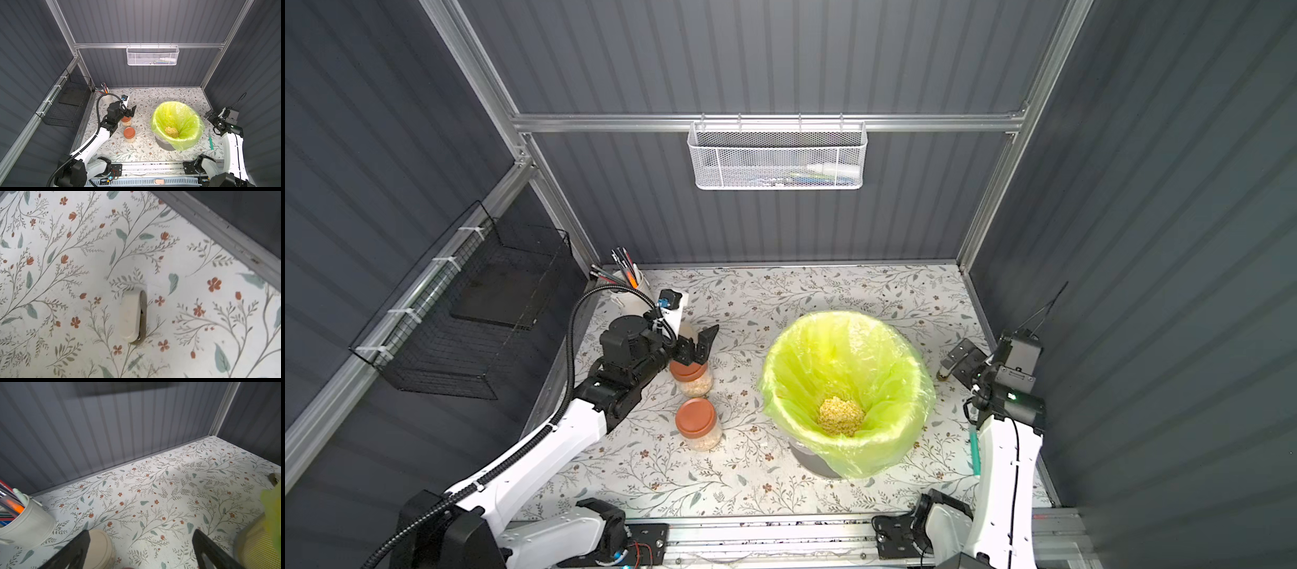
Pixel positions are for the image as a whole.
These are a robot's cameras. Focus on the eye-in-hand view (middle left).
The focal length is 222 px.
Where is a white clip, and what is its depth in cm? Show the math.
Position in the image: (132, 316)
Edges: (132, 344), (134, 288)
Size in the image = √((134 - 132)² + (344 - 288)²) = 56 px
True size ≈ 6.6 cm
Distance from the camera = focal length · true size / size in the image = 222 · 6.6 / 56 = 26.2 cm
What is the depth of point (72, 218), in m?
0.389
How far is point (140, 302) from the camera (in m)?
0.278
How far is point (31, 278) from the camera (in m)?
0.394
